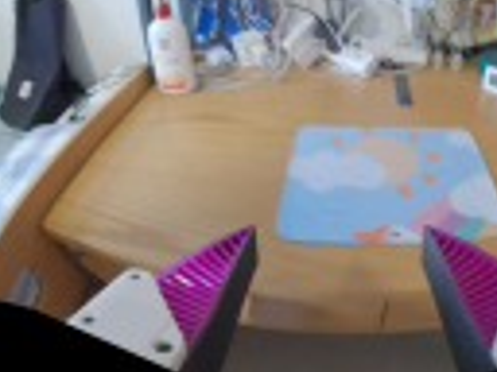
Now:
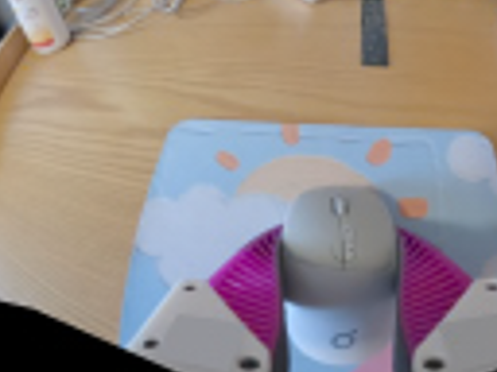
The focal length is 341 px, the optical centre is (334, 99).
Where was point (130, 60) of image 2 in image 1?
[256, 101]
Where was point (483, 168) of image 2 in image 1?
[467, 142]
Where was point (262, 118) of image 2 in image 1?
[350, 125]
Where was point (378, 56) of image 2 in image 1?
[407, 101]
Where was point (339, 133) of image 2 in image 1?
[392, 130]
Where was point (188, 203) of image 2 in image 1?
[317, 157]
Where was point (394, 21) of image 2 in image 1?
[413, 86]
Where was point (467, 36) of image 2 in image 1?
[456, 91]
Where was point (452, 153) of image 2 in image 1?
[450, 136]
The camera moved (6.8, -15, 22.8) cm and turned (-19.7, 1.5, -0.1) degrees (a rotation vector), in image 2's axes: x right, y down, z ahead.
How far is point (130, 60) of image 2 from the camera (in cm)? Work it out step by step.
Match in image 1: (256, 101)
Lens distortion: too large to triangulate
Depth by eye ~ 31.5 cm
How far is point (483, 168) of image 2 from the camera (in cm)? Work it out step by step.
Match in image 1: (467, 142)
Lens distortion: too large to triangulate
Depth by eye ~ 23.3 cm
